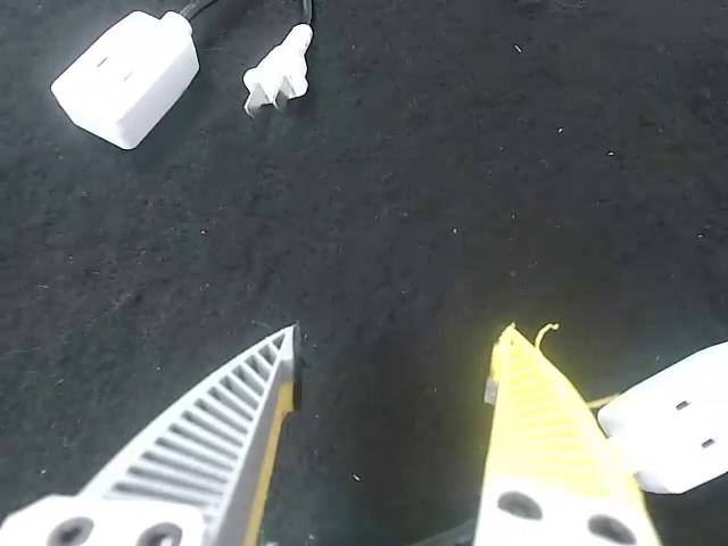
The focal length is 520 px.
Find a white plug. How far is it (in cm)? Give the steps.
Pixel: (120, 88)
Edge pixels: (82, 126), (187, 22)
Apparent size = sqrt((187 - 82)**2 + (126 - 22)**2) = 148 px
Real size ~ 5.6 cm
Distance = focal length * real size / apparent size = 520 * 5.6 / 148 = 19.7 cm
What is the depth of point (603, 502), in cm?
8.0
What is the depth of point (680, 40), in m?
0.246
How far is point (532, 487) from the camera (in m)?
0.082
